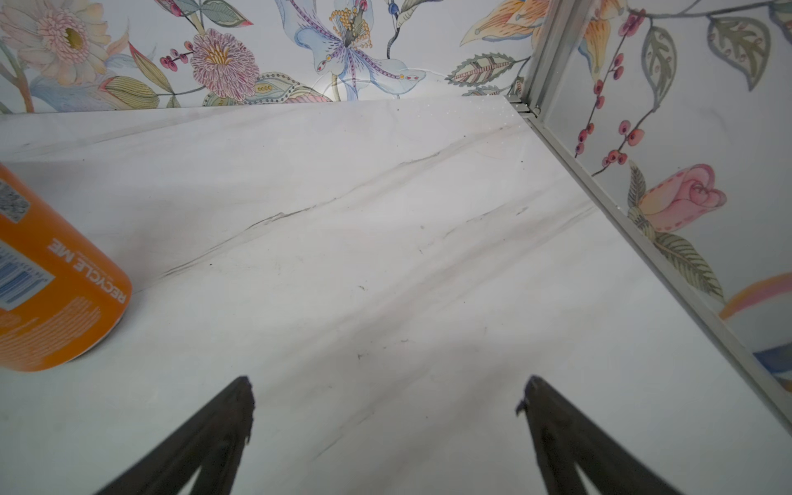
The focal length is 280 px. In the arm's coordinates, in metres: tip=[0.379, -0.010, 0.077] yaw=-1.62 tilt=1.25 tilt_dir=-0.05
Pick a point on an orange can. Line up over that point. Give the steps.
Orange can: pixel (64, 289)
Where the gripper would land: (383, 436)
Gap right in the picture ~ -0.164 m
Gap up in the picture ~ 0.051 m
Picture right, in the arm's axes = (cos(yaw), sin(yaw)) = (cos(-1.62), sin(-1.62)) = (-0.049, -0.999)
Picture up, in the arm's axes = (-sin(yaw), cos(yaw)) = (0.999, -0.049)
Move = gap right * picture right + gap up * picture up = -0.164 * (-0.049, -0.999) + 0.051 * (0.999, -0.049) = (0.059, 0.161) m
Target = tip + move = (0.379, -0.010) + (0.059, 0.161) = (0.438, 0.151) m
Length of the move = sqrt(0.059**2 + 0.161**2) = 0.171 m
Lined up to begin with (within 0.02 m)? 0.171 >= 0.02, so no
